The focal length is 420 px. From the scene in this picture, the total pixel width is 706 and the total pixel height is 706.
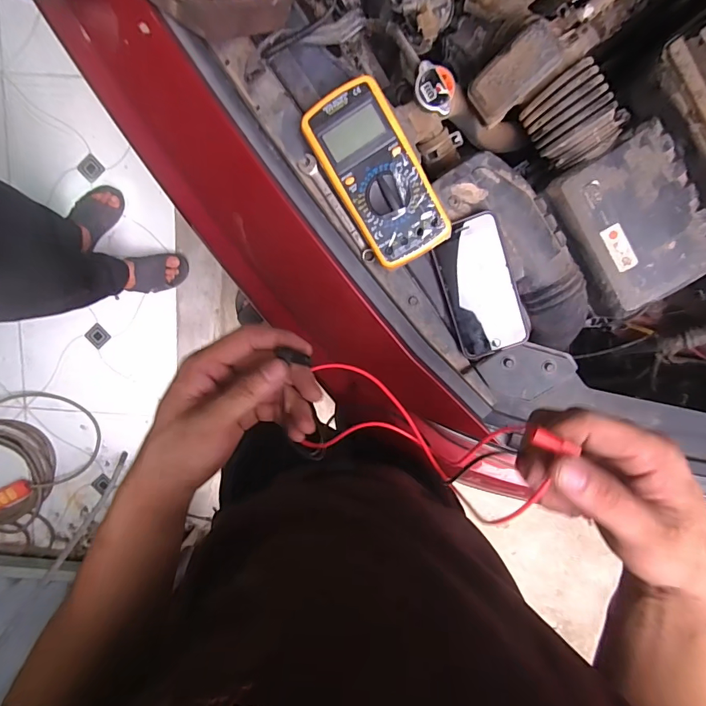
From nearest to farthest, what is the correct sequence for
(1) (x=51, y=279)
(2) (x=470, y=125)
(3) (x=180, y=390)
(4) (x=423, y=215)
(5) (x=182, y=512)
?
(3) (x=180, y=390) → (5) (x=182, y=512) → (4) (x=423, y=215) → (2) (x=470, y=125) → (1) (x=51, y=279)

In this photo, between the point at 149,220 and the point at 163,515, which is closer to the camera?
the point at 163,515

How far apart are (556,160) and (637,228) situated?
132mm

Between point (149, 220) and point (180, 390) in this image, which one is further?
point (149, 220)

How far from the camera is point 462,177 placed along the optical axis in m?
0.49

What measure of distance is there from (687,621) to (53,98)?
72.41 inches

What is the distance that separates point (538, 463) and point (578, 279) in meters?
0.36

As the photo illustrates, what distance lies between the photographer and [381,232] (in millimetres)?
461

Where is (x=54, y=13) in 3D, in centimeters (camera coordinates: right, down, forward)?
(-35.0, -39.8, 49.7)

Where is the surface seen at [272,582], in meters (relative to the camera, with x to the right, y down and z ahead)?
(-0.062, 0.175, 0.323)

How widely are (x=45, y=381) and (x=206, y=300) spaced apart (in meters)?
0.59

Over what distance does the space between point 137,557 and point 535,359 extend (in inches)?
17.86

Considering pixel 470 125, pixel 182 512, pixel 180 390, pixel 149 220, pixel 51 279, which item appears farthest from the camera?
pixel 149 220

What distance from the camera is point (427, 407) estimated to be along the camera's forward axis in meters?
0.51

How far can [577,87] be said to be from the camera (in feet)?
1.63

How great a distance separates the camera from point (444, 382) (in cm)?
50.1

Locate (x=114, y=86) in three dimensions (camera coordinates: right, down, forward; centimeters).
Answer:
(-28.7, -32.0, 51.0)

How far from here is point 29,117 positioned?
4.359 feet

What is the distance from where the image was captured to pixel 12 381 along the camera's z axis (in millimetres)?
1384

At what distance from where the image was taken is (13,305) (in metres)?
0.87

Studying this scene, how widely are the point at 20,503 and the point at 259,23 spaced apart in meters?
1.64

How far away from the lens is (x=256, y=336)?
1.017 feet

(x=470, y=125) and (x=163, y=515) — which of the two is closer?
(x=163, y=515)
